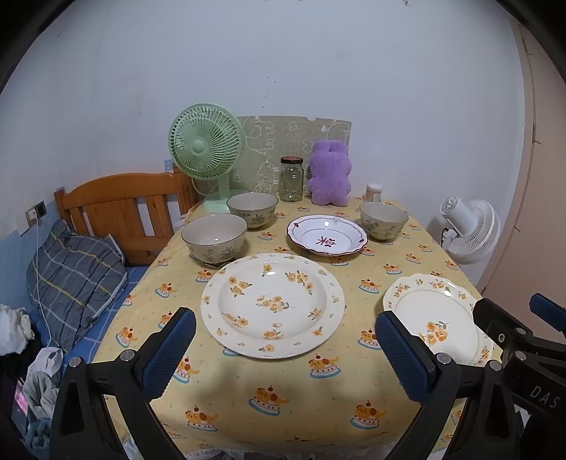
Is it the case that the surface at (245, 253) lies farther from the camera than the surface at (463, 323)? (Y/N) Y
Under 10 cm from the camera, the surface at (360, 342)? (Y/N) N
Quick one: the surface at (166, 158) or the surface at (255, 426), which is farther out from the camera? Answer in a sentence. In this photo, of the surface at (255, 426) and the surface at (166, 158), the more distant one is the surface at (166, 158).
